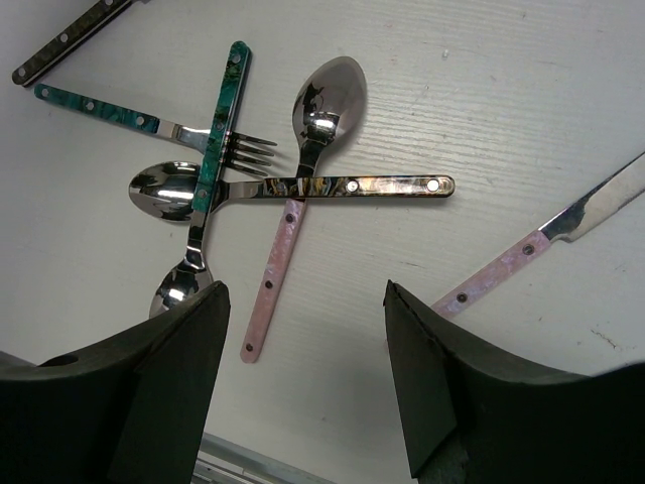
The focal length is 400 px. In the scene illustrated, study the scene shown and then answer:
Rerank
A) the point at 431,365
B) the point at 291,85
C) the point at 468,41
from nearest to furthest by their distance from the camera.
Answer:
1. the point at 431,365
2. the point at 468,41
3. the point at 291,85

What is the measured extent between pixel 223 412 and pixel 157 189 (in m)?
0.164

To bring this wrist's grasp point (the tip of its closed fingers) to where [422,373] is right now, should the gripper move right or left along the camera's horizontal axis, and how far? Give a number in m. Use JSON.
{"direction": "right", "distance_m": 0.031}

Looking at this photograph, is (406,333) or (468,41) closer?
(406,333)

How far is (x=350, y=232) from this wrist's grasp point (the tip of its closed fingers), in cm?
11.1

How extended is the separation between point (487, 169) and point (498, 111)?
0.035 m

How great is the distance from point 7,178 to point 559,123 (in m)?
0.407

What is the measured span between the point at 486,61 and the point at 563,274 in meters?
0.133

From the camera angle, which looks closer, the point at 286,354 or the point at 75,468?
the point at 75,468

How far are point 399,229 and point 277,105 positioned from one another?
11.6cm

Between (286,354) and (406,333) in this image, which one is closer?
(406,333)

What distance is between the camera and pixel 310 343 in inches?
10.41

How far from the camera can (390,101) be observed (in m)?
0.246

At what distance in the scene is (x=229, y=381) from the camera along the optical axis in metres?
0.281

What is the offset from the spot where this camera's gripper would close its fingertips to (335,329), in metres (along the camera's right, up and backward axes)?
(0.014, -0.037, -0.110)

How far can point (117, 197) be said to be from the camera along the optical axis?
296mm

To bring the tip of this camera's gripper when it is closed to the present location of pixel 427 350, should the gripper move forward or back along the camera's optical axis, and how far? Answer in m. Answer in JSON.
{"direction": "back", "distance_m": 0.058}

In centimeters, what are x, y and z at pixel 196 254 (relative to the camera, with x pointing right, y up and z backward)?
(-8.8, -0.5, -27.3)

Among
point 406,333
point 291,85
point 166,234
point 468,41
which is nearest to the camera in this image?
point 406,333

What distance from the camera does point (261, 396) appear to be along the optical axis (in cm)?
27.5

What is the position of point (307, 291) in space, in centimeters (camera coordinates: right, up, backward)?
(-1.0, -2.9, -26.3)

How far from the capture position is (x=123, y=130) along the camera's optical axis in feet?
0.959

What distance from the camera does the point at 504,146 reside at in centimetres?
23.1

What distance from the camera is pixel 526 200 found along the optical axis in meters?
0.229

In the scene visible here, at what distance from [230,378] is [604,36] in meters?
0.312

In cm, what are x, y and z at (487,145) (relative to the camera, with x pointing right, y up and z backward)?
(9.8, 6.1, -23.3)

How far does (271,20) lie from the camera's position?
26.2 centimetres
